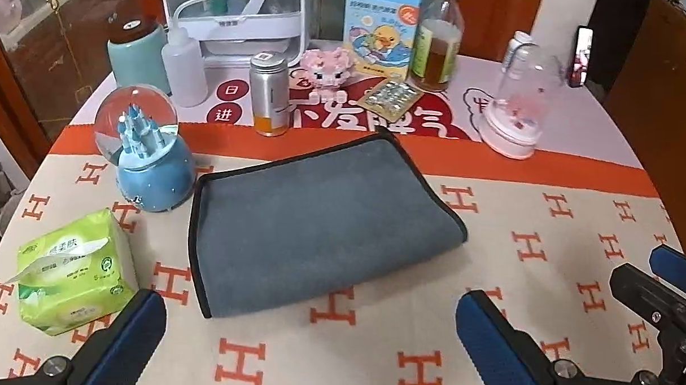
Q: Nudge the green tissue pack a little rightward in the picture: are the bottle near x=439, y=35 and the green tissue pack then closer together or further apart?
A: closer together
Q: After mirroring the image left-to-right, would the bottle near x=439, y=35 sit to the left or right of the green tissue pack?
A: left
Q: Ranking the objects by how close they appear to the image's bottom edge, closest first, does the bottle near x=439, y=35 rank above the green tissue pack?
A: no
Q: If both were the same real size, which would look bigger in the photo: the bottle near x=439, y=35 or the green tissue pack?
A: the green tissue pack
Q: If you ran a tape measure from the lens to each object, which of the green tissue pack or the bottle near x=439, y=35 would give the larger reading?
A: the bottle
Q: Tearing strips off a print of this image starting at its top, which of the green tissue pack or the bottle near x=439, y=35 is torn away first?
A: the bottle
